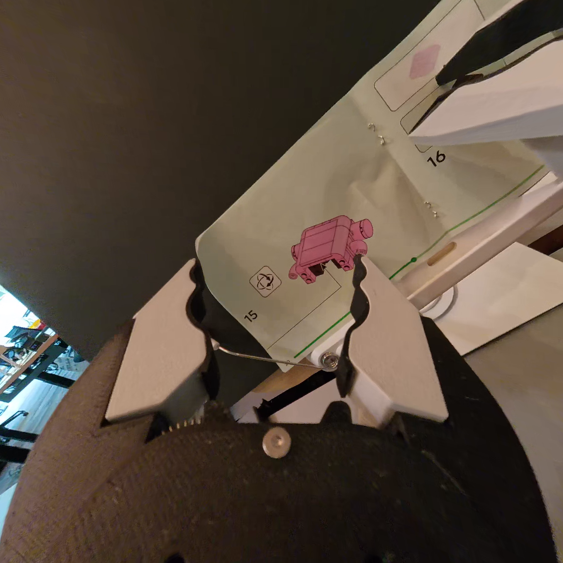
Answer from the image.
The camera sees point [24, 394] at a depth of four hundred sixteen centimetres.
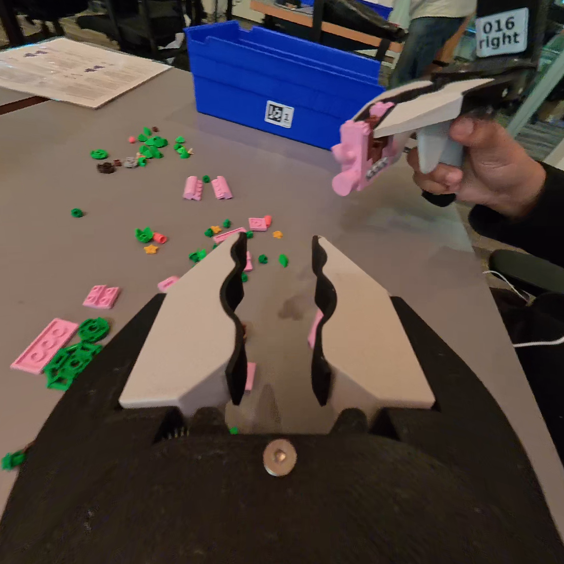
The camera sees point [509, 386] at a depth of twenty-two centimetres.
